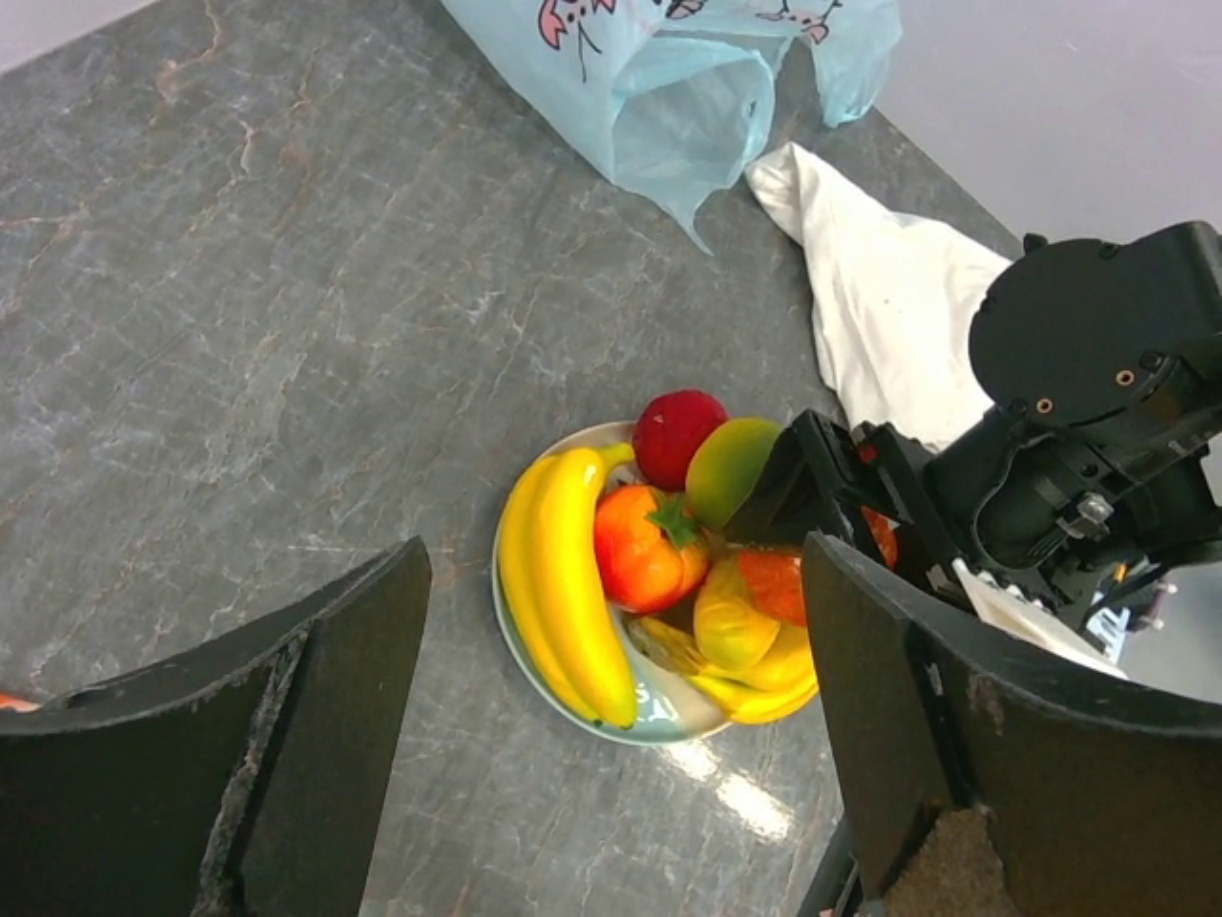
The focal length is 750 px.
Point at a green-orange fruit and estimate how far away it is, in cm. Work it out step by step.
Location: (722, 472)
Edges: (696, 516), (754, 419)
Size in the image = √((754 − 696)² + (516 − 419)²) = 113 px
Real size ≈ 6.5 cm
Depth = focal length × real size / size in the image = 750 × 6.5 / 113 = 43.1 cm
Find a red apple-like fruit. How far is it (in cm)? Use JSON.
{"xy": [676, 421], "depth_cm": 45.8}
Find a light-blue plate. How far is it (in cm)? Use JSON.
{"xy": [673, 711], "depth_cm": 46.1}
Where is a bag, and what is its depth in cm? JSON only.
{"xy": [655, 86], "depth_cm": 49.6}
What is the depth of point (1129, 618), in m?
0.635
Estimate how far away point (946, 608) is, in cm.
10.5
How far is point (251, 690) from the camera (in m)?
0.078
